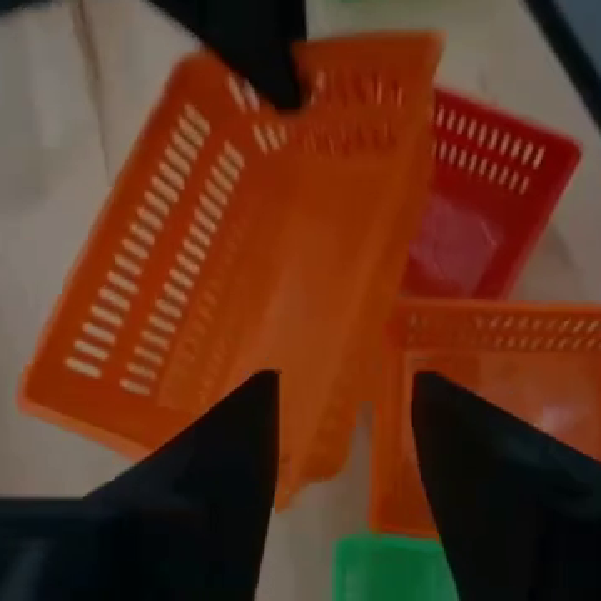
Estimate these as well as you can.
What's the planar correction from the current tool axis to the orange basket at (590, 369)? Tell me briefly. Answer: It's 157 mm right and 88 mm down.
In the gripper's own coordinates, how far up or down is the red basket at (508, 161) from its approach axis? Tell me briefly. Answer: It's 26 mm up.
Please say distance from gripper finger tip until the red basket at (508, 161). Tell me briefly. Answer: About 277 mm straight-line.
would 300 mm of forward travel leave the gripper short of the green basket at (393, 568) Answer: Nope.
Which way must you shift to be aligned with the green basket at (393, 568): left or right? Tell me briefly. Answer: Right, no doubt.
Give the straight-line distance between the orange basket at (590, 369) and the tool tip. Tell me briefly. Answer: About 261 mm from the orange basket at (590, 369).
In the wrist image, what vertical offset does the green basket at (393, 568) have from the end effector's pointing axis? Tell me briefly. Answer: About 179 mm down.
